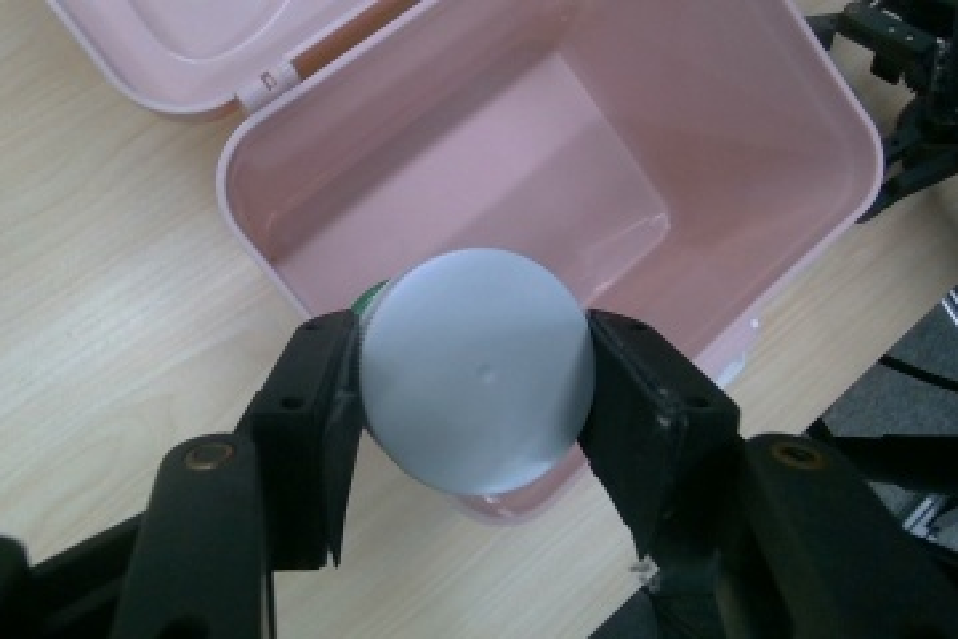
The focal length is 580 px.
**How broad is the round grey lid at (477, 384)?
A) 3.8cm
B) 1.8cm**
A

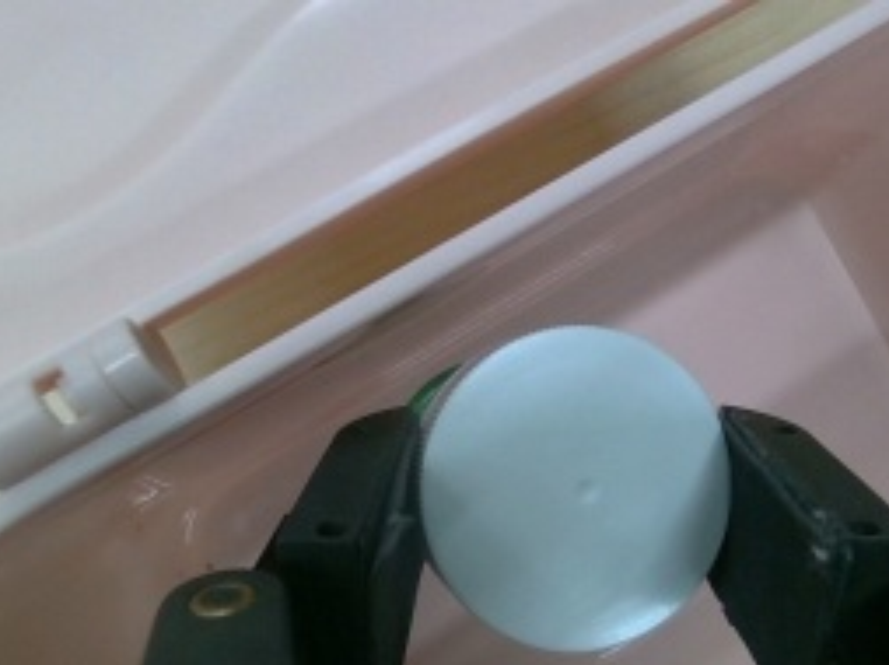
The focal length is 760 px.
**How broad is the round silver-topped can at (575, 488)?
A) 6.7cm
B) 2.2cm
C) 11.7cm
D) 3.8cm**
D

